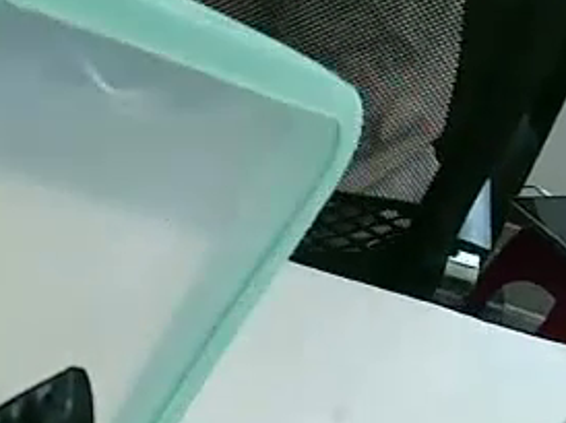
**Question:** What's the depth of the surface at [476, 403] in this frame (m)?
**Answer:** The depth is 0.483 m.

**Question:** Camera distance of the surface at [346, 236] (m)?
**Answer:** 0.811 m or so.

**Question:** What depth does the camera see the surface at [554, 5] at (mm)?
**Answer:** 678 mm from the camera.

